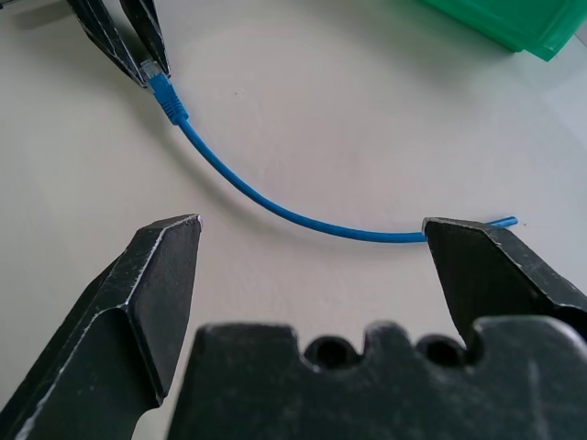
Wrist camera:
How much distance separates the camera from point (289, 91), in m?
0.216
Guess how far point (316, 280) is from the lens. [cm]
17.6
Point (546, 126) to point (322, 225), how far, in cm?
15.9
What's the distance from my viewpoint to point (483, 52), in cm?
23.9
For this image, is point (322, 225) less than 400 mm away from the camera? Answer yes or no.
Yes
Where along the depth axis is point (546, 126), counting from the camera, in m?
0.221
